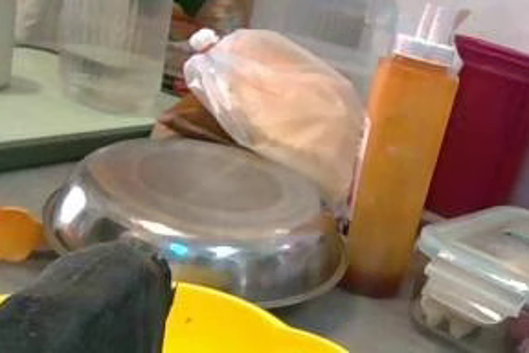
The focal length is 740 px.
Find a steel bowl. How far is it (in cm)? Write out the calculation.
Pixel: (241, 227)
Edges: (69, 178), (344, 252)
Size in pixels = √((344 − 69)² + (252 − 178)²) = 285 px
Physical size ≈ 16.5 cm
Distance from the camera = focal length × physical size ÷ size in pixels = 740 × 16.5 ÷ 285 = 42.8 cm
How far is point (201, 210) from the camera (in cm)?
40.7
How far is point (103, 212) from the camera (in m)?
0.392
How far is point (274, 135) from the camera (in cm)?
49.9
